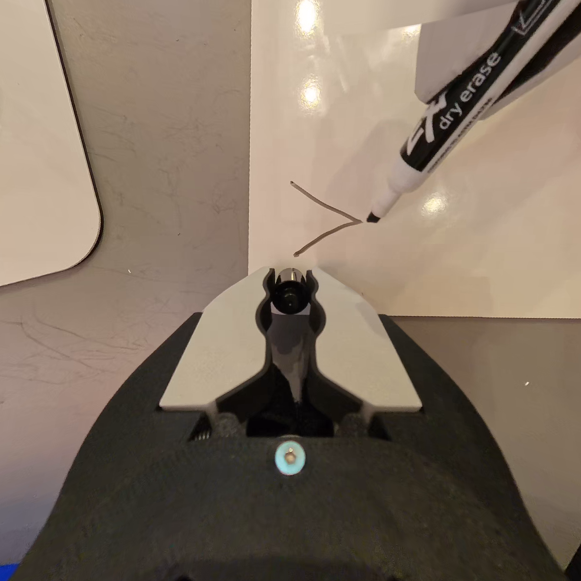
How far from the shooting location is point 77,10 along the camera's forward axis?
0.484 feet

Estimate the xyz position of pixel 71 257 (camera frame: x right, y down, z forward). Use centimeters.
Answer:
(-13.0, -1.9, 14.4)

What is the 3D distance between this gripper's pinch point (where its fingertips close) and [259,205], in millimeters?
46

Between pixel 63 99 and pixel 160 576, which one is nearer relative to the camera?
pixel 160 576

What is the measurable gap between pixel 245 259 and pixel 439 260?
11.8cm

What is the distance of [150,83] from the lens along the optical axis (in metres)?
0.148

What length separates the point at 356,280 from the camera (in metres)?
0.148

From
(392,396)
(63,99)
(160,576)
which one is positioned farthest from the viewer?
(63,99)

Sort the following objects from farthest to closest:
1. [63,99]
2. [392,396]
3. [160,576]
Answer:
[63,99]
[392,396]
[160,576]

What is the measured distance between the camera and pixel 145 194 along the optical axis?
148 millimetres

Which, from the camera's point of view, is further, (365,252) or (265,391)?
(365,252)

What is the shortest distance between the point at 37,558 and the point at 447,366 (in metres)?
0.175

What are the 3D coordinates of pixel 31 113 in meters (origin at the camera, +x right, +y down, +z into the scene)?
(-0.153, -0.105, 0.144)

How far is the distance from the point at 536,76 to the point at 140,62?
0.196 metres

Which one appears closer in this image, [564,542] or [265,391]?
[265,391]

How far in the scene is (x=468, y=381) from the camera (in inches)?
5.83

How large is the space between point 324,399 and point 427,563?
0.037 meters

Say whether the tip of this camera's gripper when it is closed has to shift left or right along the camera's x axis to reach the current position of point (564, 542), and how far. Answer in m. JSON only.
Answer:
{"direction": "right", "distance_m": 0.165}

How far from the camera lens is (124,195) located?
14.8cm

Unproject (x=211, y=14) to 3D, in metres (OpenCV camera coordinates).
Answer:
(-0.048, -0.168, 0.148)

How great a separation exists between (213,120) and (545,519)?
1.030ft

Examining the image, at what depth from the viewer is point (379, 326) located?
0.285 ft

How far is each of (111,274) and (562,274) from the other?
0.273 meters

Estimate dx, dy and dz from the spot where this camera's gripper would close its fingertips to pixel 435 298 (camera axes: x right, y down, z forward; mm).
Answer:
(87, 15, 5)

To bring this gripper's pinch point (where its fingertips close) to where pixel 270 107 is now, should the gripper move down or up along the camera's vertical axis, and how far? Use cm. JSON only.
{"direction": "up", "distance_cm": 10.1}

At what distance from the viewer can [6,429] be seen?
14.6cm

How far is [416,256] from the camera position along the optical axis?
148 millimetres
